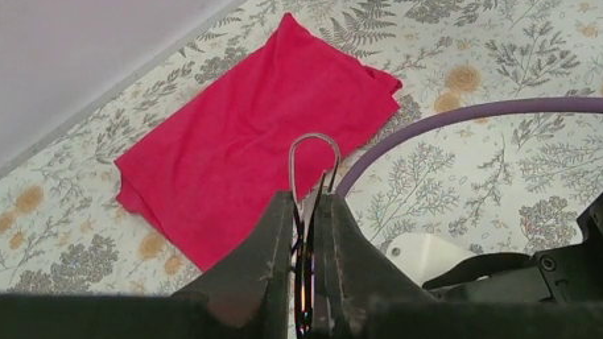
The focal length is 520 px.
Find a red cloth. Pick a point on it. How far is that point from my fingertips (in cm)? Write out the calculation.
Where the fingertips would meet: at (302, 204), depth ~ 14.9 cm
Red cloth: at (202, 176), depth ~ 58.5 cm
Ahead = object depth - fingertip depth = 58.5 - 14.9 = 43.6 cm
Right of the fingertips ~ -12.5 cm
Down from the fingertips ~ 2.2 cm
Distance = sqrt(ahead**2 + right**2 + down**2) = sqrt(43.6**2 + (-12.5)**2 + 2.2**2) = 45.4 cm
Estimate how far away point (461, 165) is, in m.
0.54
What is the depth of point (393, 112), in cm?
59.2
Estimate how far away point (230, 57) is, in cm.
70.7
